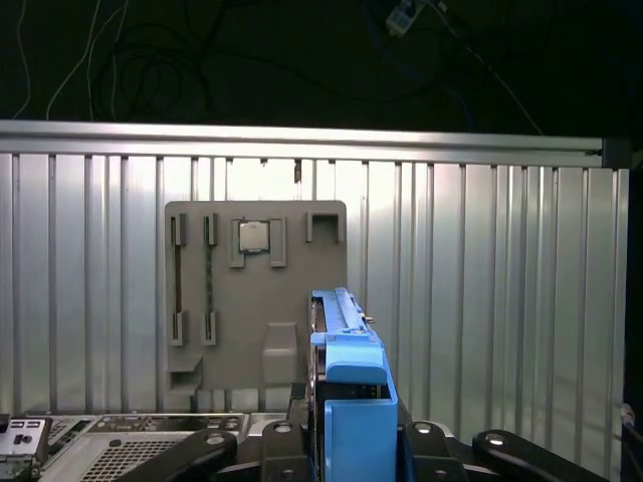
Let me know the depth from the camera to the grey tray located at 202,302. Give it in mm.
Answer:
450 mm
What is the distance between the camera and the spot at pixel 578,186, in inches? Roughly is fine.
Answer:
19 in
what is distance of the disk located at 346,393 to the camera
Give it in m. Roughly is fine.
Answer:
0.12 m
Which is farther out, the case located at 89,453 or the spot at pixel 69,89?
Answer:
the spot at pixel 69,89
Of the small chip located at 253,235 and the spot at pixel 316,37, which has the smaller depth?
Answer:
the small chip located at 253,235
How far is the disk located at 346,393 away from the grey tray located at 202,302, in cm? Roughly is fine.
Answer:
36 cm
